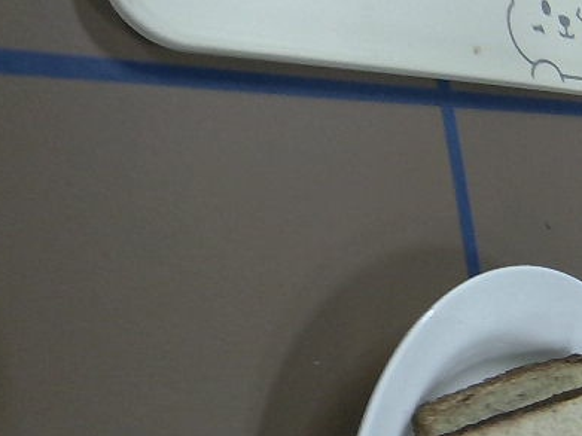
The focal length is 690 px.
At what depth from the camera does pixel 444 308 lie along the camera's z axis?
0.290 m

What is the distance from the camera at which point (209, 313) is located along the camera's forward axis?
0.273 metres

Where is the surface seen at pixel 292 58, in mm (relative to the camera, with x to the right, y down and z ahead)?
(1, -72, 312)

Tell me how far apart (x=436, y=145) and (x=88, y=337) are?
0.204 meters

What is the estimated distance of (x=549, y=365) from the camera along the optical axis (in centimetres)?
32.5

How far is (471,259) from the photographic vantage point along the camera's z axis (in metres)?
0.358

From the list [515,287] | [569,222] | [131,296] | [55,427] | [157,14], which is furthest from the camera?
[569,222]

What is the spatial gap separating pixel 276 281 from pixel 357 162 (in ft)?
0.248

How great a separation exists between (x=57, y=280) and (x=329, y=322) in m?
0.116

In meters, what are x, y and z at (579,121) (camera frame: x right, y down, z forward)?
(0.184, -0.062, 0.436)

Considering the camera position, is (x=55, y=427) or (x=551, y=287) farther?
(x=551, y=287)

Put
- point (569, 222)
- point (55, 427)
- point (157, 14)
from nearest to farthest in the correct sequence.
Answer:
point (55, 427) < point (157, 14) < point (569, 222)

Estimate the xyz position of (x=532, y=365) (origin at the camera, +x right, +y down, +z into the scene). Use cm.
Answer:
(11.5, 7.0, 32.7)

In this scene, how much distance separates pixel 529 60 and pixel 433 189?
4.90 inches

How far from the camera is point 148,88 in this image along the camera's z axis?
0.278m

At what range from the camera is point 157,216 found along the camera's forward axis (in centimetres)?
27.0

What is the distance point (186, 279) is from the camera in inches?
10.66

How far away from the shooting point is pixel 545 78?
419mm

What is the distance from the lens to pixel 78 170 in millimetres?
257

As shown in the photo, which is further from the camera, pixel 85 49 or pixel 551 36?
pixel 551 36

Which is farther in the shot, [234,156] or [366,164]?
[366,164]

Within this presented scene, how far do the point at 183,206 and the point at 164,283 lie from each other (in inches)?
1.27

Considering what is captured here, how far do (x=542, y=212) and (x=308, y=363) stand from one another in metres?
0.186
